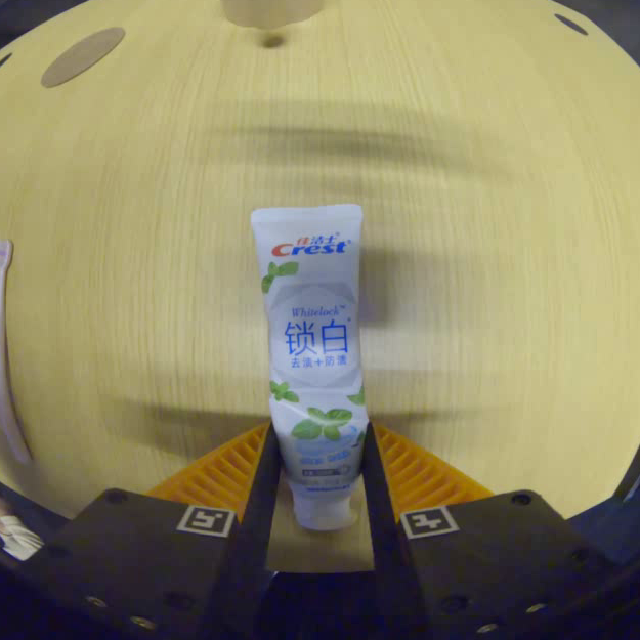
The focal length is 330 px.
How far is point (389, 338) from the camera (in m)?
0.141
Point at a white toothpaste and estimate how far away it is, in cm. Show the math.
Pixel: (310, 341)
Edge pixels: (269, 371), (361, 366)
Apparent span = √((361 − 269)² + (371 − 366)²) = 92 px
Physical span ≈ 3.4 cm
Depth = focal length × physical span ÷ apparent span = 330 × 3.4 ÷ 92 = 12.2 cm
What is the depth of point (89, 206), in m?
0.144
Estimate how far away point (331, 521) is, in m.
0.113
